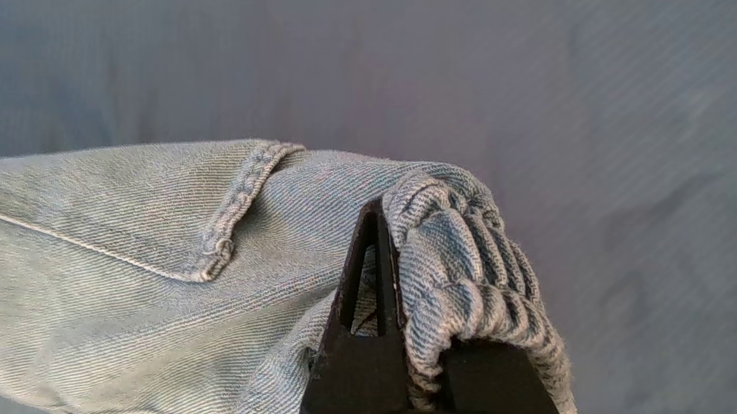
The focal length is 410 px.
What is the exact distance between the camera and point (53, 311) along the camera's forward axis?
0.203 meters

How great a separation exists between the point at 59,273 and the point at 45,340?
0.035 meters

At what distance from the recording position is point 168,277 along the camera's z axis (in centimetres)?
18.8

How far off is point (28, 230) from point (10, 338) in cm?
5.7

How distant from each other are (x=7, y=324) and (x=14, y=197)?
6.6 centimetres

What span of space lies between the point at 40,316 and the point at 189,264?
0.092 m

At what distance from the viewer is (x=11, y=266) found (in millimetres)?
208

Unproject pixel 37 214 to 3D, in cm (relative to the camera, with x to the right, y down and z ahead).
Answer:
(-16.9, 0.4, 20.6)

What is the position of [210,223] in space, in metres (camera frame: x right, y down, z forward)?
(-0.071, 0.007, 0.184)

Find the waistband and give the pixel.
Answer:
[466, 252]

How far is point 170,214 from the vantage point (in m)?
0.186

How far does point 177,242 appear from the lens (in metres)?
0.187

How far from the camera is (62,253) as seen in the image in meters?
0.201

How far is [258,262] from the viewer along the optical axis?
17.6 cm

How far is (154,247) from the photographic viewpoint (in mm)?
189
